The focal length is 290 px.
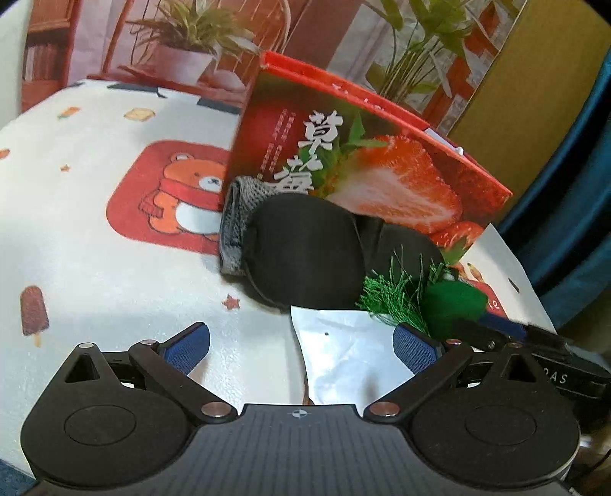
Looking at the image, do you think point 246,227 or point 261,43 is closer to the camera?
point 246,227

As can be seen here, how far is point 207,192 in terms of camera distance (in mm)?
276

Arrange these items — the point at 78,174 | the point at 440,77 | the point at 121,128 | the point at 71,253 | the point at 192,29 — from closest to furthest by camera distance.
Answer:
1. the point at 71,253
2. the point at 78,174
3. the point at 121,128
4. the point at 192,29
5. the point at 440,77

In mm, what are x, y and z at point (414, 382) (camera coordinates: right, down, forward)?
(32, 36, 70)

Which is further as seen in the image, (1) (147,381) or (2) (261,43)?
(2) (261,43)

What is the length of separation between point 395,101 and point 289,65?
1.369ft

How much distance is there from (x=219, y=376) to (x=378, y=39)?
0.740m

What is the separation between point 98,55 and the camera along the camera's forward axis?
0.454m

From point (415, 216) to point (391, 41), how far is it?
54.9 cm

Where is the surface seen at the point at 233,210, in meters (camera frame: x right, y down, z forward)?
(-0.053, -0.035, 0.223)

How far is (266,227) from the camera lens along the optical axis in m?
0.218

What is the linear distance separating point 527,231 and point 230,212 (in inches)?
33.90

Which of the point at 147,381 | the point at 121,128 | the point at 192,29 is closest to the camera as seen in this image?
the point at 147,381

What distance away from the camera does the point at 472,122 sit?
2.186 feet

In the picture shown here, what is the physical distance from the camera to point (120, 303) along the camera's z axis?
0.525 feet

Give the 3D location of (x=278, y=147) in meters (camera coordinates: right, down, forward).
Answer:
(-0.018, -0.087, 0.221)

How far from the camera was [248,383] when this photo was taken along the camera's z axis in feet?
0.535

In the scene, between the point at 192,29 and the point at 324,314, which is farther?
the point at 192,29

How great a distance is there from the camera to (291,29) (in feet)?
1.668

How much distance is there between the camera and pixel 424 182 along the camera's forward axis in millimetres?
255

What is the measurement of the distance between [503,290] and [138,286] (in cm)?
52.0

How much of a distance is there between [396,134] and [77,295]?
276 millimetres

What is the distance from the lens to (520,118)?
1.979 ft
